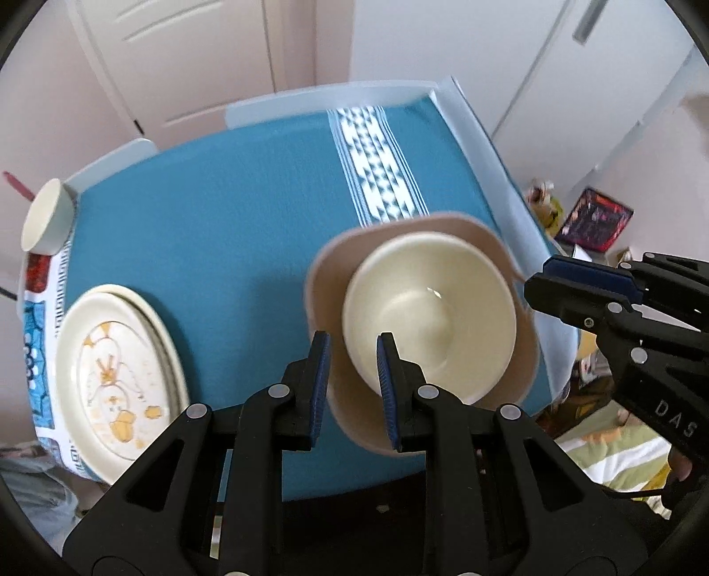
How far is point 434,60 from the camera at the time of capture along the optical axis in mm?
330

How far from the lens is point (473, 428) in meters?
0.064

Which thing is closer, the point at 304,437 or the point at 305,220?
the point at 304,437

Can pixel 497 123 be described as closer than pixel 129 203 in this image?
No

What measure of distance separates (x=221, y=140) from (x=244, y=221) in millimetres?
139

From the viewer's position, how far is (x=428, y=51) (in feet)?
1.026

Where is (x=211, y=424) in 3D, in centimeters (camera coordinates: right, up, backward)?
(-4.0, -4.1, -6.3)

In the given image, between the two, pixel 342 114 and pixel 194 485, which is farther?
pixel 342 114

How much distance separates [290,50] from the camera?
0.833 meters

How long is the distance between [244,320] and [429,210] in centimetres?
21.8

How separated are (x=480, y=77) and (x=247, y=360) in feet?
1.872

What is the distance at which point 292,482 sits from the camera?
0.188 m

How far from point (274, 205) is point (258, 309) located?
0.109 m

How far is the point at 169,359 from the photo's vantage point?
188 millimetres

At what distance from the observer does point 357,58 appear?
1.062 feet

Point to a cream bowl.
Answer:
(430, 319)

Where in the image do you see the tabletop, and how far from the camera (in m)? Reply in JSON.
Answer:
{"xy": [213, 248], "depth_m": 0.249}

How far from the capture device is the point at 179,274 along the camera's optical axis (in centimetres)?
23.7

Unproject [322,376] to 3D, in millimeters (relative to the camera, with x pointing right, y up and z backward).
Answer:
(-10, -34, -92)
